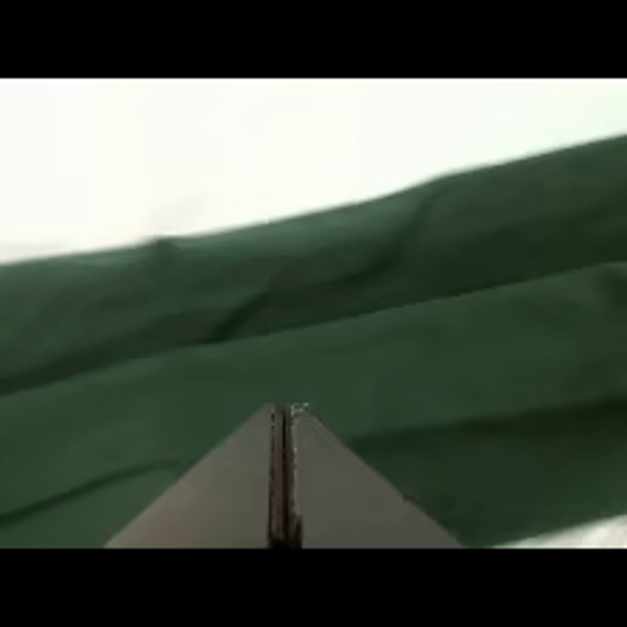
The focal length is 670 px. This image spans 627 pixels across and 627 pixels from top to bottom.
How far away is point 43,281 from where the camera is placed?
0.872 feet

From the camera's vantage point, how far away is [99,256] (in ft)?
0.900

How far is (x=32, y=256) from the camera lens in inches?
10.29
